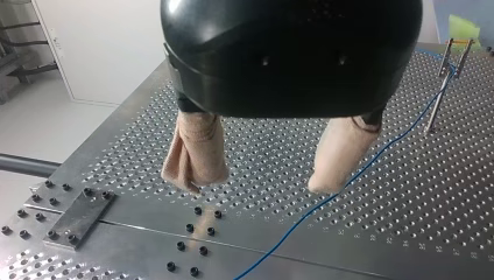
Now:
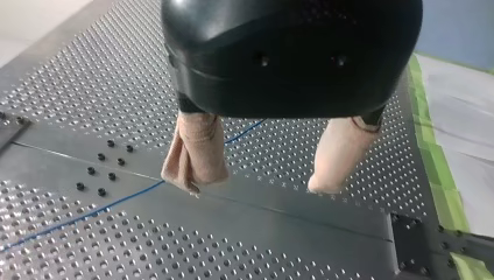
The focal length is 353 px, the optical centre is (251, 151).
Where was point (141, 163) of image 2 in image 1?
[233, 231]
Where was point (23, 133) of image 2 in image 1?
[110, 209]
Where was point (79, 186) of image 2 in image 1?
[170, 266]
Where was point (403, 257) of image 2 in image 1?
out of view
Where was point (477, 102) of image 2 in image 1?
out of view
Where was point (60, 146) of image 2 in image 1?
[146, 220]
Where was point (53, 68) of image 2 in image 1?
[133, 134]
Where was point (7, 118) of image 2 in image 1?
[93, 194]
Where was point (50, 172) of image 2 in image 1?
[139, 251]
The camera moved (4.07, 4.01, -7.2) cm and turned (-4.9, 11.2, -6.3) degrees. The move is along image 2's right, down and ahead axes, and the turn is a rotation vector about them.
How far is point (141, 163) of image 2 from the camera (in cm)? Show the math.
Same point in image 1: (233, 231)
Lens distortion: small
Without the rotation = (233, 231) rotated by (4.9, -11.2, 6.3) degrees = (156, 195)
Parallax in y = 195 - 163 = 32 px
Pixels from centre = 195 - 151 = 44 px
Depth = (focal length × move down - pixels from centre × move ahead) / parallax = (353 × 4.01 - 44 × (-7.2)) / 32 = (1415.53 - (-316.8)) / 32 = 1732.33 / 32 = 54.1 cm
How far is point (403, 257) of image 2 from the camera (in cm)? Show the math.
Same point in image 1: out of view, so can't triangulate
Depth ≈ 49.5 cm
